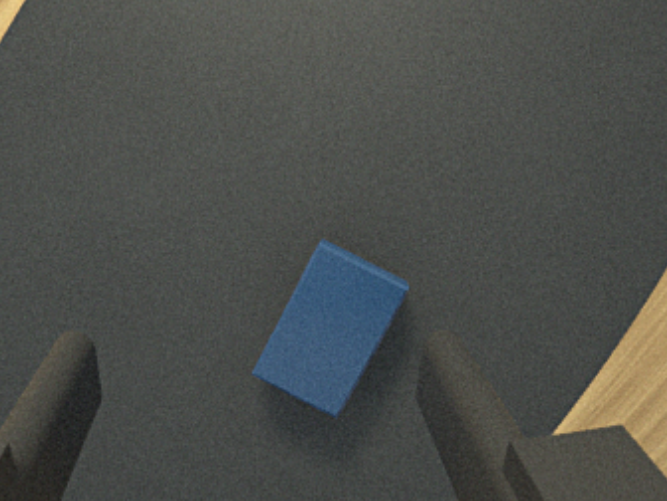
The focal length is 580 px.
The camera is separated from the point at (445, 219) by 20 cm.
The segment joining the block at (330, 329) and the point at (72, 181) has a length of 12 cm.
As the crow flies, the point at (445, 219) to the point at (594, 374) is 8 cm.
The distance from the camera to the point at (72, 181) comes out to 21 cm.
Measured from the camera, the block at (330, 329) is 19 cm away.
